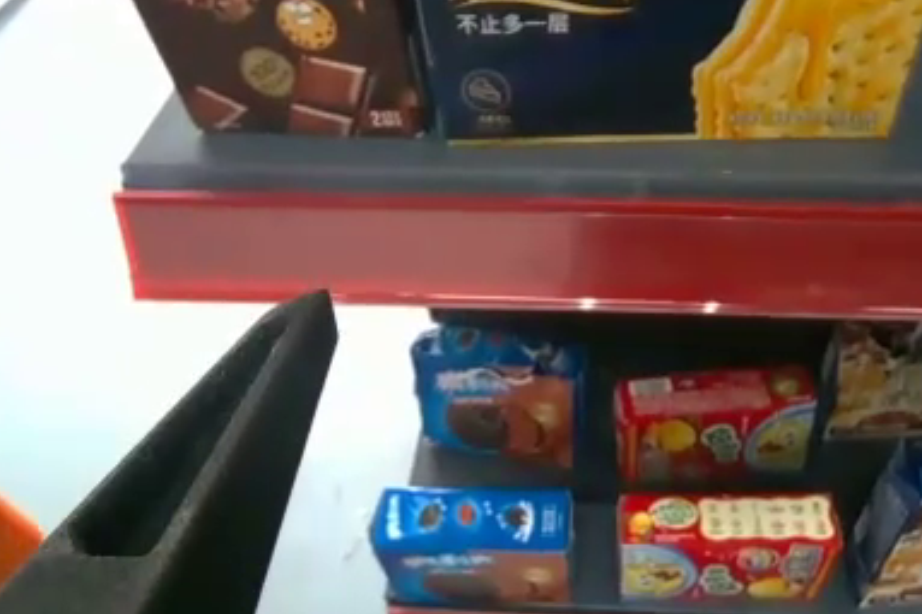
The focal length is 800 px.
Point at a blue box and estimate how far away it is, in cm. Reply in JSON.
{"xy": [473, 542], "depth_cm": 48.4}
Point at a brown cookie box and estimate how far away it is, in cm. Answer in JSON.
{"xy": [270, 1], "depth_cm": 22.5}
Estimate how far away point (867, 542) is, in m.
0.502
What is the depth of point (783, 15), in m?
0.217
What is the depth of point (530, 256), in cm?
24.9
